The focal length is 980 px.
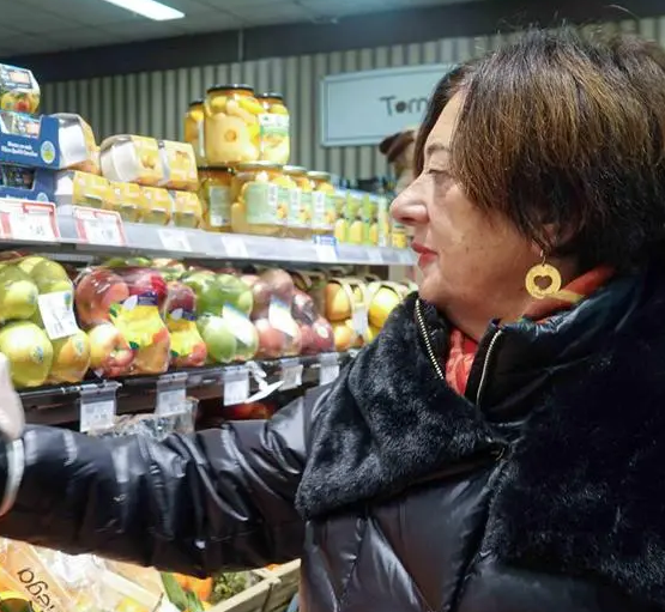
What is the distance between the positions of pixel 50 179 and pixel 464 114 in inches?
45.4

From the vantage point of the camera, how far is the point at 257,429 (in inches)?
52.5

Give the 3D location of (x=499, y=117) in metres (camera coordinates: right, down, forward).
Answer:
(0.18, -0.21, 1.08)

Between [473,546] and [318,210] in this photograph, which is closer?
[473,546]

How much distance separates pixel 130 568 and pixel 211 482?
26.3 inches

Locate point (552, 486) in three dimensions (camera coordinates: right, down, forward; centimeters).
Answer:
(22, 18, 100)

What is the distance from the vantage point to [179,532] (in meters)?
1.28

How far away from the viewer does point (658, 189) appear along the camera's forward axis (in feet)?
3.49

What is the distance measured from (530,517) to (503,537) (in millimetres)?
35

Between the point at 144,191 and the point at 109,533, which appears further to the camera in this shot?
the point at 144,191

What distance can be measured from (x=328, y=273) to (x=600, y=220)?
6.73ft

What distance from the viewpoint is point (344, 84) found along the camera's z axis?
7734 millimetres

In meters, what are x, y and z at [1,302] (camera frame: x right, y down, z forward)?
(-0.59, -0.01, 1.75)

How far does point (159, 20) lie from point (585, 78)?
7.83m

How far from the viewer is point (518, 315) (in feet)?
3.81

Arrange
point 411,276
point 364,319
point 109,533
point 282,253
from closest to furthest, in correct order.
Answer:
point 109,533 < point 282,253 < point 364,319 < point 411,276

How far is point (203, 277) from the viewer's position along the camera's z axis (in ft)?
7.82

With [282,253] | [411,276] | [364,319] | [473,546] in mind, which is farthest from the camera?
[411,276]

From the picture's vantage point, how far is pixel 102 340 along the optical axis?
1897mm

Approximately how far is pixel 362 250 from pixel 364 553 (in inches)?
77.5

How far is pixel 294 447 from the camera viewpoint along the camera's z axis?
4.28 feet

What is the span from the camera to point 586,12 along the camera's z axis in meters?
7.36

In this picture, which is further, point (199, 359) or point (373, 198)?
point (373, 198)
